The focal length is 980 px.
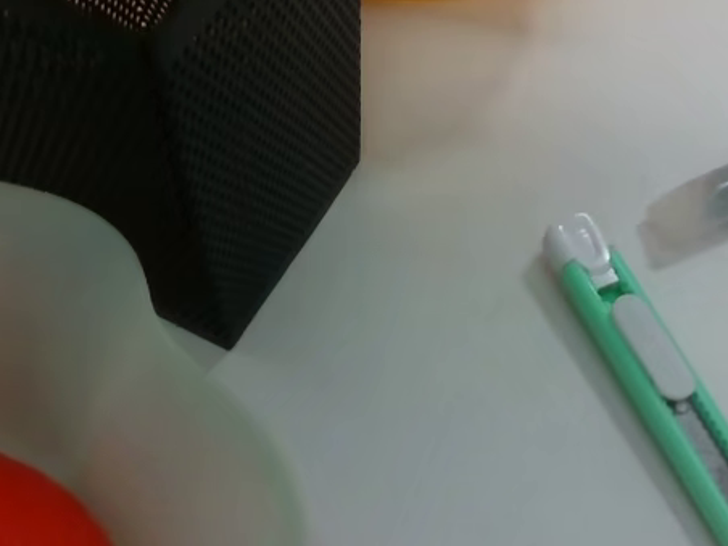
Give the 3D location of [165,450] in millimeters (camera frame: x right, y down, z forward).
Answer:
(-39, 35, 193)

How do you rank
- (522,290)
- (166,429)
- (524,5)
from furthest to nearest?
1. (524,5)
2. (522,290)
3. (166,429)

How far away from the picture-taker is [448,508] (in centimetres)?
23.2

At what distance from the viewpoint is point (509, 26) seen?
1.029 feet

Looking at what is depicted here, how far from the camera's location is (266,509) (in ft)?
0.593

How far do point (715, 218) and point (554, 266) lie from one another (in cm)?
4.8

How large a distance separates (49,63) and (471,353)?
12.8cm

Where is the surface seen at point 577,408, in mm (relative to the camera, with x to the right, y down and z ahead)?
(53, 34, 246)

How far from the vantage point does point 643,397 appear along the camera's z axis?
238 mm

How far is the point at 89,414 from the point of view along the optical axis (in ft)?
0.673

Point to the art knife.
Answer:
(694,448)

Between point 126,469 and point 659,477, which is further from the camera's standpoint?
point 659,477

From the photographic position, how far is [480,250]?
0.270 m

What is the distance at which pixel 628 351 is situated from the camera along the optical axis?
0.242 metres

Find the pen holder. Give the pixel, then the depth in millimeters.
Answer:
[161, 126], 178 millimeters

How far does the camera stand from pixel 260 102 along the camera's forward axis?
204 millimetres

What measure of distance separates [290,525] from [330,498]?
0.055 metres

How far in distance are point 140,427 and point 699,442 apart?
130 millimetres
